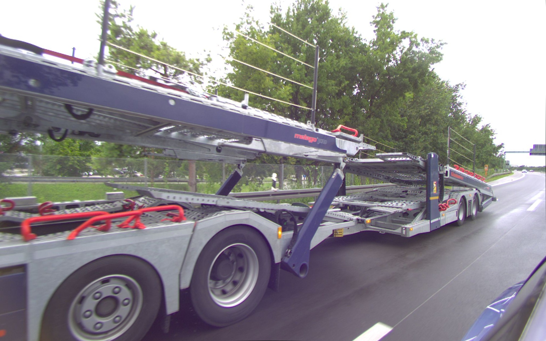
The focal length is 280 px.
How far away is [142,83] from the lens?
7.09 feet

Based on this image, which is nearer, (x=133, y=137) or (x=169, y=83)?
(x=169, y=83)

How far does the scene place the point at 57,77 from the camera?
1.81 metres

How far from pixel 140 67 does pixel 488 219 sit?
9.89 metres

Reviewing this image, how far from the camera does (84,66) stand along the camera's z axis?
1910 mm

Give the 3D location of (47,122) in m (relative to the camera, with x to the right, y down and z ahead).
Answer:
(-2.82, -0.55, 3.59)

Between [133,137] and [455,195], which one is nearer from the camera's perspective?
[133,137]

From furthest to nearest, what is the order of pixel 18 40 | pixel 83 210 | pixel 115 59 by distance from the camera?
pixel 83 210
pixel 115 59
pixel 18 40

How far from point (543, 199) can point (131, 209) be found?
61.3 ft

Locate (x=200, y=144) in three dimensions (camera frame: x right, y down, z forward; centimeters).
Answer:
(-126, -40, 515)

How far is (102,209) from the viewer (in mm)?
3723

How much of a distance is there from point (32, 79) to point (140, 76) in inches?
25.6

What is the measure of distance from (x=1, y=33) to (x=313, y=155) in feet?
9.51

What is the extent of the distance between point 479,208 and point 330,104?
7942mm

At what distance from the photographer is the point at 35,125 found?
3636mm

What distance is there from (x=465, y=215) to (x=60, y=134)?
941cm

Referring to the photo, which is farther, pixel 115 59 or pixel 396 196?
pixel 396 196

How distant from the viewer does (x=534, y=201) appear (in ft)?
42.4

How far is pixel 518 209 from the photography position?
35.2 ft

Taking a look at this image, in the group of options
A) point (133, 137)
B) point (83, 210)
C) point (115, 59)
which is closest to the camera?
point (115, 59)

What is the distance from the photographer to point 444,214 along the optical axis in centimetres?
671

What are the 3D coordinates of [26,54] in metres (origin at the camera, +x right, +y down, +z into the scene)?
(-1.48, -0.66, 1.71)

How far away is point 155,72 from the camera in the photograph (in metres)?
2.26
